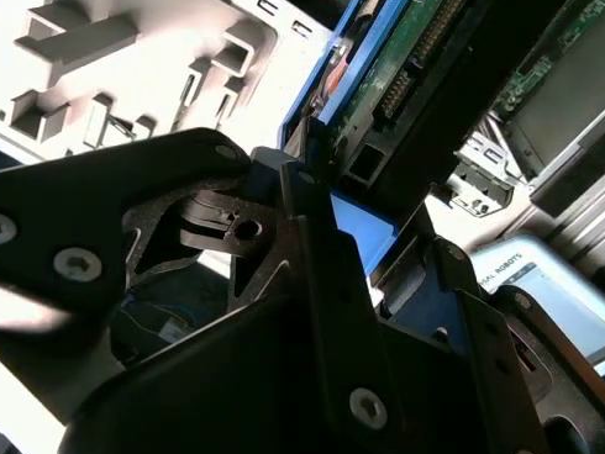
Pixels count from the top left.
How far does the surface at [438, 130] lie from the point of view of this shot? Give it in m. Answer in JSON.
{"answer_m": 0.123}
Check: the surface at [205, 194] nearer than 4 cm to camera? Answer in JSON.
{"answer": false}
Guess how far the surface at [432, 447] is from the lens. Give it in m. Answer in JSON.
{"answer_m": 0.073}
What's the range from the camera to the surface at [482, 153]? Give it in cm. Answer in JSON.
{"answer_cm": 28.7}
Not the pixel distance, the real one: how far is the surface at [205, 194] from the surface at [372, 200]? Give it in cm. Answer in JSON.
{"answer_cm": 4.8}
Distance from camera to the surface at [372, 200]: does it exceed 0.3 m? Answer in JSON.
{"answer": false}
